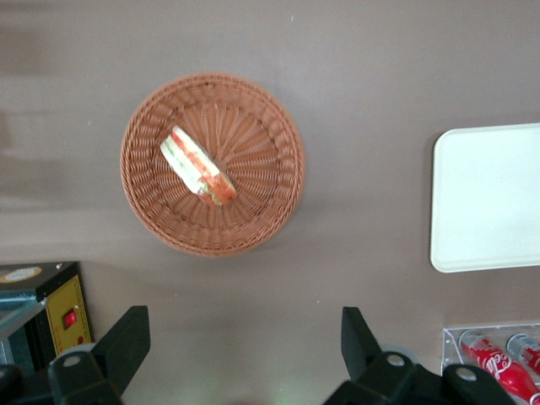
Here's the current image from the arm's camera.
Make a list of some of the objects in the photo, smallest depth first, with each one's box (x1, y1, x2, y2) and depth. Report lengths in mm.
1. black and yellow machine: [0, 262, 93, 375], 501 mm
2. brown wicker basket: [121, 73, 305, 256], 555 mm
3. red coca-cola bottle: [459, 329, 540, 405], 556 mm
4. white tray: [430, 123, 540, 273], 598 mm
5. clear plastic bin: [441, 323, 540, 405], 654 mm

